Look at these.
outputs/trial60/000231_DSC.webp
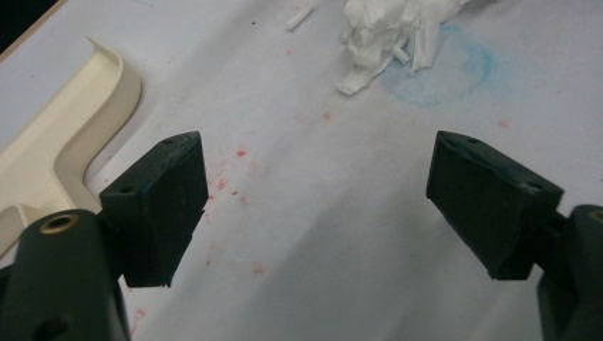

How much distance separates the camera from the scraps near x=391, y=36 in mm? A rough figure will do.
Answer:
About 134mm
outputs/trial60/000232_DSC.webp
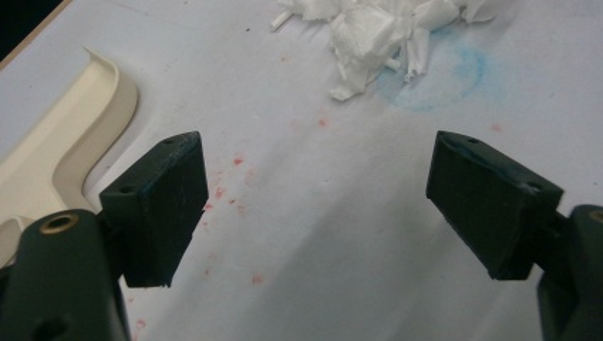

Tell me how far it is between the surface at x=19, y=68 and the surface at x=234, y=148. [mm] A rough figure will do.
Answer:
About 295mm
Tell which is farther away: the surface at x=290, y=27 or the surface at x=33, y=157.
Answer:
The surface at x=33, y=157
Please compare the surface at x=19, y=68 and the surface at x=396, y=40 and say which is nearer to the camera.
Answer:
The surface at x=396, y=40
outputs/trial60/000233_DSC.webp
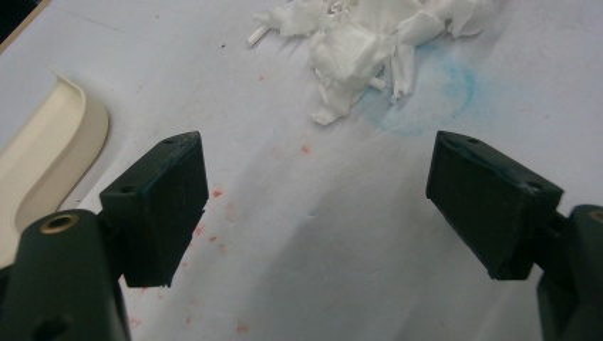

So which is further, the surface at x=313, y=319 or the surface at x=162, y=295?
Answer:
The surface at x=162, y=295
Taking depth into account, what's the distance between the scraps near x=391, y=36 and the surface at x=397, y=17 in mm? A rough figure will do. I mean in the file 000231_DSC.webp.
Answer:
About 7mm
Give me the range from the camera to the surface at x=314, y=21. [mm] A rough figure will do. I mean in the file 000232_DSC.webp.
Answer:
About 178mm
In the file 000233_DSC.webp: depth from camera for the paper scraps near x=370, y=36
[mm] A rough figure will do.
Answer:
About 120mm
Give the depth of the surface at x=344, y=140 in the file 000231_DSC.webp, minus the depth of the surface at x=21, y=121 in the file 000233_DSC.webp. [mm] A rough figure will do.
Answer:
-99mm
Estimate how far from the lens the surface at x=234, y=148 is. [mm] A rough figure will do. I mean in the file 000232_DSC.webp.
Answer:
About 157mm
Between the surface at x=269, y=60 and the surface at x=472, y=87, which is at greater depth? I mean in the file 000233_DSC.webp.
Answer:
The surface at x=269, y=60
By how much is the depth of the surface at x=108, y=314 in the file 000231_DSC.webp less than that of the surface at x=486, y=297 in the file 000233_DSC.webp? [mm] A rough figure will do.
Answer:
42mm
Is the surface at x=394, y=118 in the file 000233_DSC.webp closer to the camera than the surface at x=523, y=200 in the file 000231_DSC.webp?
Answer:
No
